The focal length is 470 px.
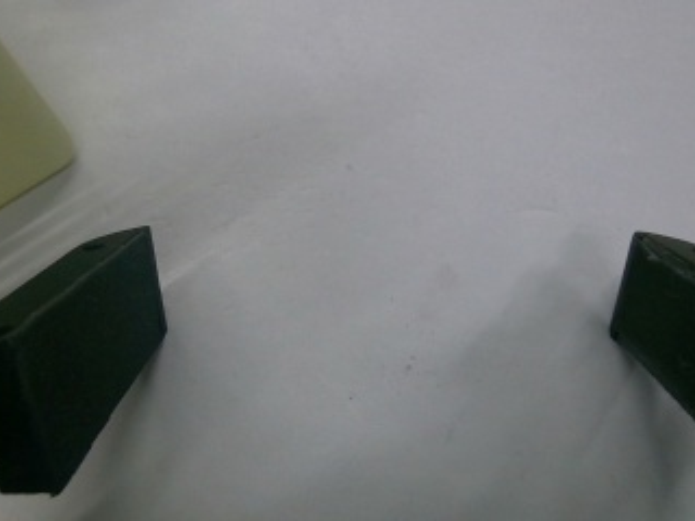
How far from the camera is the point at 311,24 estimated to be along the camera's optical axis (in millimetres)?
134

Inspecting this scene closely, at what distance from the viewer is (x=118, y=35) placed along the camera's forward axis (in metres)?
0.132

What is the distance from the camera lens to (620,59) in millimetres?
130

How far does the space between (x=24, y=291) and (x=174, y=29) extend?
0.319 ft

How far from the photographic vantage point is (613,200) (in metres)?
0.110

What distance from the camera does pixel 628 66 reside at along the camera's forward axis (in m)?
0.129

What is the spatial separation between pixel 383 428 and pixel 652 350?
0.049 m

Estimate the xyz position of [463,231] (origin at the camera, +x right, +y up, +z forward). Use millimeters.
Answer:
(26, 7, 107)

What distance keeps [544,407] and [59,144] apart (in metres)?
0.119

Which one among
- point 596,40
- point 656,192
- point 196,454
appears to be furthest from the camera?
point 596,40

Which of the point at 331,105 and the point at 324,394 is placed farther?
the point at 331,105

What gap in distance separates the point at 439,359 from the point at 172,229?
65 millimetres

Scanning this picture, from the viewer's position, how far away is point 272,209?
0.109m

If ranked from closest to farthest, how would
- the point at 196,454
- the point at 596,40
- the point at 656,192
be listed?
the point at 196,454, the point at 656,192, the point at 596,40

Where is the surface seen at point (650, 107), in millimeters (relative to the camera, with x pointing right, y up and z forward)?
(81, 41, 123)

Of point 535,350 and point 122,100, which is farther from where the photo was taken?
point 122,100

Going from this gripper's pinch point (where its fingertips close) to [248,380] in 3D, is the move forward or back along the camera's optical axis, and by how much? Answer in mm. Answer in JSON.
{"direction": "back", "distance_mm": 18}

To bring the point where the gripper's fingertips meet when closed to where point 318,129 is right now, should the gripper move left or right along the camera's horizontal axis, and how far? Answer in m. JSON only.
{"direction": "left", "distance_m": 0.020}

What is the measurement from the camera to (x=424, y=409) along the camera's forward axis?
0.091 metres

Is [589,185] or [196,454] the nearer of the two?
[196,454]

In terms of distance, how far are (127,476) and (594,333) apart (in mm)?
95

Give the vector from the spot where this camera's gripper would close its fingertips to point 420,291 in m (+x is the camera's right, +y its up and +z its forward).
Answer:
(0.003, -0.005, -0.011)

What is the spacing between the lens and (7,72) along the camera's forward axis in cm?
9.0

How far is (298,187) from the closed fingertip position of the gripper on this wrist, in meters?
0.031

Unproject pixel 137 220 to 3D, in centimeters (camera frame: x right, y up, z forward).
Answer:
(-4.8, 0.9, 10.8)

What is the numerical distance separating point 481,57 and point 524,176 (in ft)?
0.132

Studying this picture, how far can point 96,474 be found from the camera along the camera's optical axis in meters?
0.087
